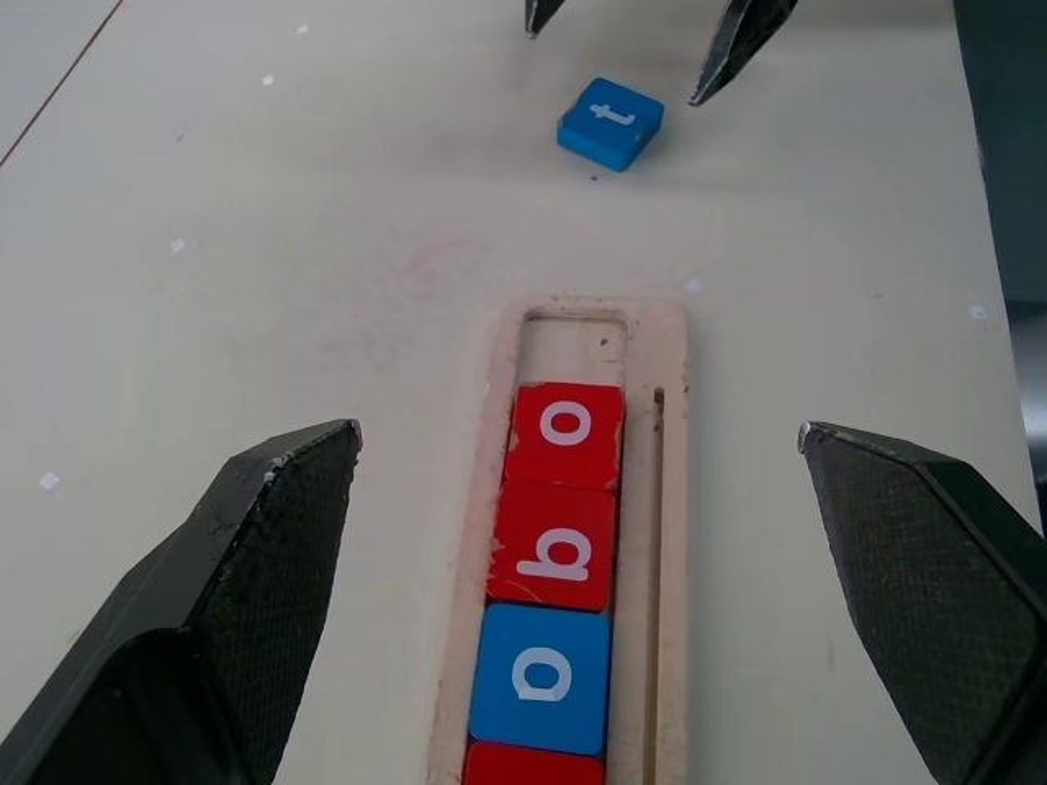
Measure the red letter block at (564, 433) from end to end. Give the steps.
Physical span ~ 2.9 cm
Opposite edges: (512, 428), (618, 439)
Span in pixels = sqrt((618 - 512)**2 + (439 - 428)**2) = 107 px
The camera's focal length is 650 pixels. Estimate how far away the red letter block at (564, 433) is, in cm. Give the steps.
Depth = focal length * physical span / span in pixels = 650 * 2.9 / 107 = 17.6 cm
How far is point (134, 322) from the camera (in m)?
0.22
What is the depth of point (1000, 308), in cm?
19.6
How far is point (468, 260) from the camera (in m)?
0.22
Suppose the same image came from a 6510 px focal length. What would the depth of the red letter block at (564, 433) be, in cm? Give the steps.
Depth = focal length * physical span / span in pixels = 6510 * 2.9 / 107 = 176.4 cm
